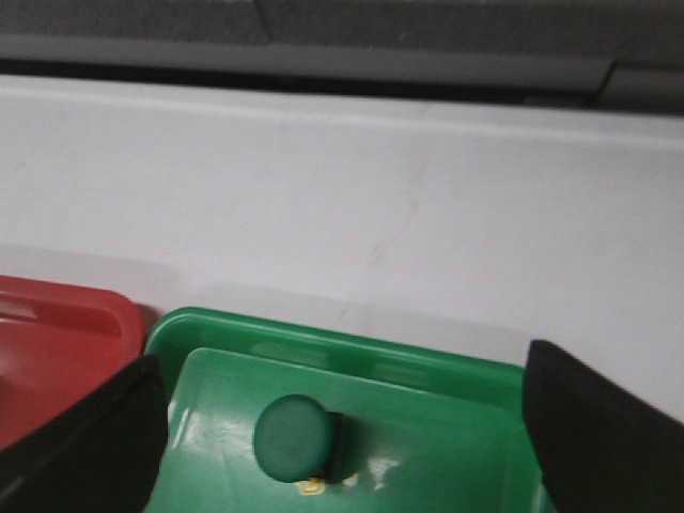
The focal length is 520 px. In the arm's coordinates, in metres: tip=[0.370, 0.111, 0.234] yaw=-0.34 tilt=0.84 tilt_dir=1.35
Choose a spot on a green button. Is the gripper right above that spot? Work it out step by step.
Green button: at (293, 432)
Going straight down, the gripper lands at: (403, 468)
Gap right in the picture ~ -0.046 m
Gap up in the picture ~ 0.010 m
Picture right, in the arm's axes = (cos(yaw), sin(yaw)) = (cos(-0.34), sin(-0.34)) = (0.943, -0.333)
Picture up, in the arm's axes = (-sin(yaw), cos(yaw)) = (0.333, 0.943)
Move = gap right * picture right + gap up * picture up = -0.046 * (0.943, -0.333) + 0.010 * (0.333, 0.943) = (-0.040, 0.025) m
Goal = tip + move = (0.370, 0.111) + (-0.040, 0.025) = (0.330, 0.136) m
Distance to move = sqrt((-0.040)**2 + 0.025**2) = 0.047 m
Lined up (within 0.02 m)? 0.047 >= 0.02, so no
